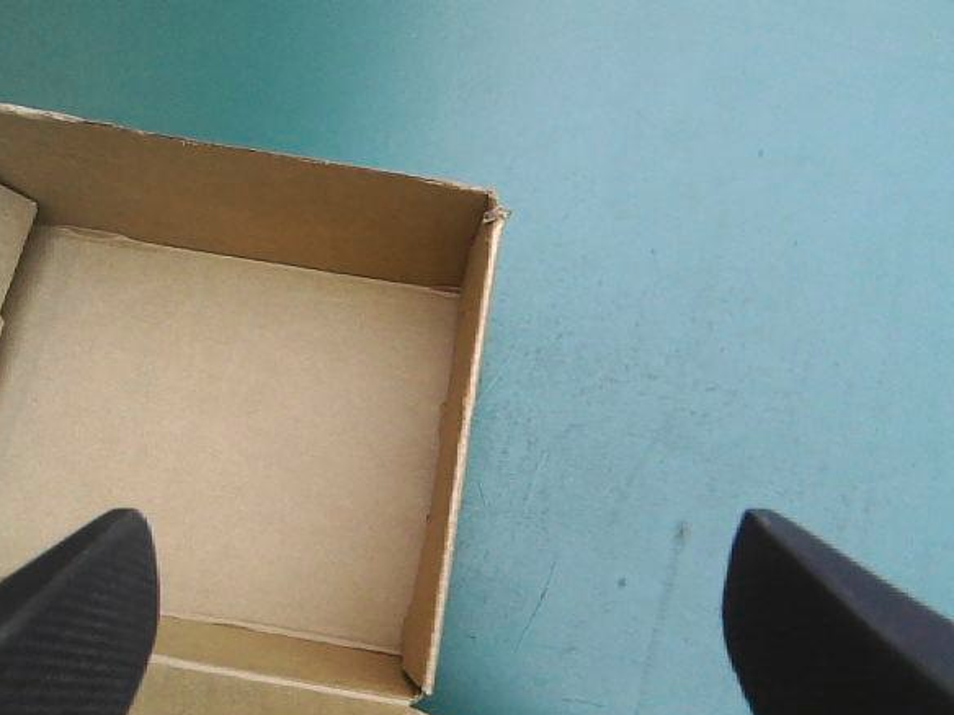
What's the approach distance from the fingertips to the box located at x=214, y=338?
Around 0.28 m
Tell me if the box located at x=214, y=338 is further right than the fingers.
Nope
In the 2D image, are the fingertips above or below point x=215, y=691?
Above
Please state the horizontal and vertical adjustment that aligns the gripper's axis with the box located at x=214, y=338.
0.11 m left and 0.06 m down
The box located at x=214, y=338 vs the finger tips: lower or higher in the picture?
Higher
